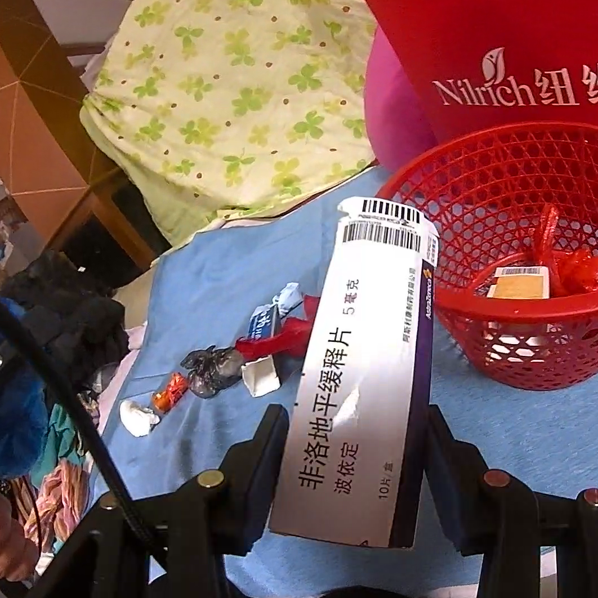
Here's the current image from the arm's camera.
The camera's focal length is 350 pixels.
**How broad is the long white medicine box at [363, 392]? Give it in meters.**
Approximately 0.042 meters.

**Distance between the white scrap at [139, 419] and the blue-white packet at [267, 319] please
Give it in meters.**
Approximately 0.286 meters.

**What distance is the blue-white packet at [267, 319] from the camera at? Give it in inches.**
Approximately 15.6 inches.

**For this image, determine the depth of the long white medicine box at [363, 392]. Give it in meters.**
Approximately 0.105 meters.

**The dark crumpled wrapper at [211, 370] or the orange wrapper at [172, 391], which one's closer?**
The dark crumpled wrapper.

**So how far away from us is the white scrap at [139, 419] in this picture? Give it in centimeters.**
Approximately 45.4 centimeters.

